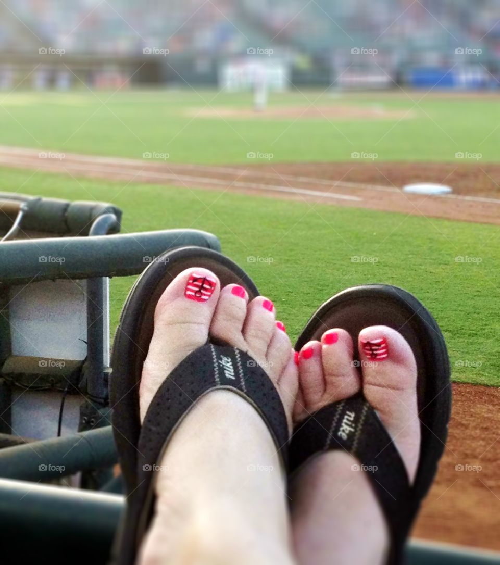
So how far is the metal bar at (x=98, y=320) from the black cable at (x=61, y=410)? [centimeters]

16.6 cm

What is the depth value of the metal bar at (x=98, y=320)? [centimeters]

162.1 cm

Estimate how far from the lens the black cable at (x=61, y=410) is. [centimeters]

170.4 cm

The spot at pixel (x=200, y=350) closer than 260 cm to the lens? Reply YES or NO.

YES

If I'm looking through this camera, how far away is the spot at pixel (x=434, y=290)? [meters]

1.710 m

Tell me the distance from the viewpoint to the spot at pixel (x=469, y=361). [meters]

1.677 m

